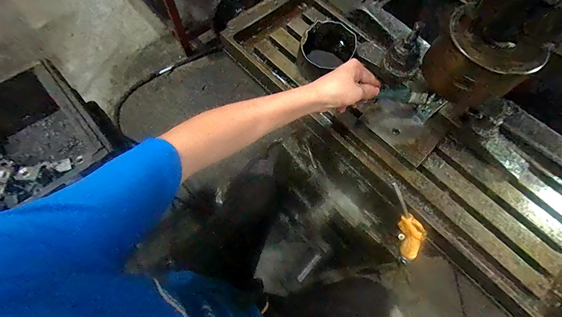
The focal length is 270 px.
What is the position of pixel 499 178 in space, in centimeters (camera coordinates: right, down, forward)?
(38.3, 3.4, 46.8)

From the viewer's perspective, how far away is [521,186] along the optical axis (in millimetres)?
462

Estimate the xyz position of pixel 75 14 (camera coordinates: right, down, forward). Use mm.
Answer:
(-1621, -1137, 2110)

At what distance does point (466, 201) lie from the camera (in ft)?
1.495

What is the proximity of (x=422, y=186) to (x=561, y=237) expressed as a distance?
23.1 cm

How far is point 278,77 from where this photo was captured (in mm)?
543

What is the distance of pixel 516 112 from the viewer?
0.482 metres

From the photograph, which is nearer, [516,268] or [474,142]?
[516,268]

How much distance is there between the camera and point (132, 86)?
5.116 feet

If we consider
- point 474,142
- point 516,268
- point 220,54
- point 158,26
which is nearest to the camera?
point 516,268

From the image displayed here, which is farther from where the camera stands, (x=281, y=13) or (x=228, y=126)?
(x=281, y=13)

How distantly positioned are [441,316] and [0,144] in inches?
63.27

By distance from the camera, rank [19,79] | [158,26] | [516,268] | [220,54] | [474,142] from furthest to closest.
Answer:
[158,26] > [220,54] > [19,79] > [474,142] > [516,268]

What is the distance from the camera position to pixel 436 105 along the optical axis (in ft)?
1.536

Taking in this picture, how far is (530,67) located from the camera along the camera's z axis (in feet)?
1.060

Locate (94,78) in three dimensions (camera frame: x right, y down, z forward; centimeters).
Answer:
(-108.4, -46.4, 155.6)

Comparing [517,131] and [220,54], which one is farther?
[220,54]

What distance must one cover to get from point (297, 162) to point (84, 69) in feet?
4.949

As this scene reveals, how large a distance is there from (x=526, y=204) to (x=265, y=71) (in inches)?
20.40

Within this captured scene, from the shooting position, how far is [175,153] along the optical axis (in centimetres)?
32.0

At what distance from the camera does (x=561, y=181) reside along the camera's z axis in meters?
0.474

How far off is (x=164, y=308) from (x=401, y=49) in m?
0.500

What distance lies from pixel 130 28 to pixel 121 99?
61.0cm
